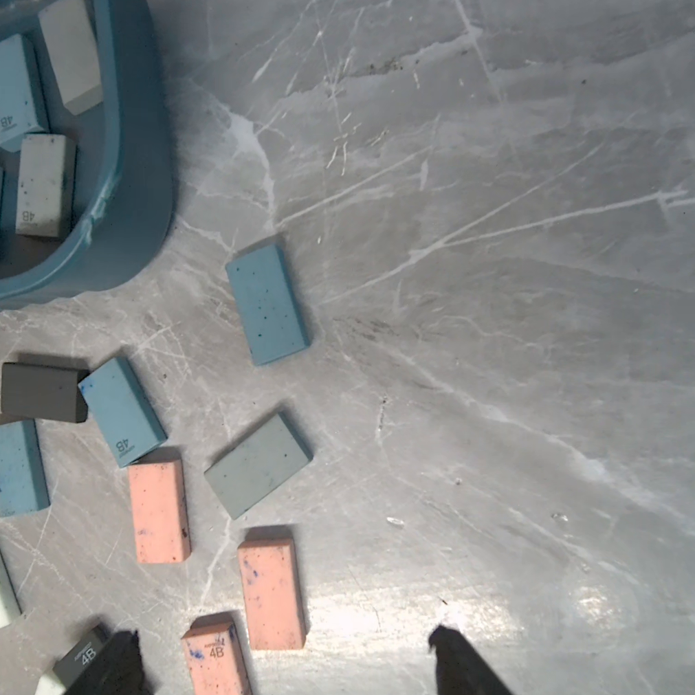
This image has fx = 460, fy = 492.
[request] As a shutter curtain closes across the frame starting from the left, which is hidden last, the pink eraser at column 152, row 478 or the grey-blue eraser at column 258, row 272?
[reply] the grey-blue eraser
[request] Suppose the grey-blue eraser at column 258, row 272 stays put and the pink eraser at column 152, row 478 is blown away from it. Would the pink eraser at column 152, row 478 drift to the right in the photo?
[reply] no
[request] If the image were displayed upside down on a monitor, which of the grey-blue eraser at column 258, row 272 or the pink eraser at column 152, row 478 would a viewer see further down the screen?
[reply] the grey-blue eraser
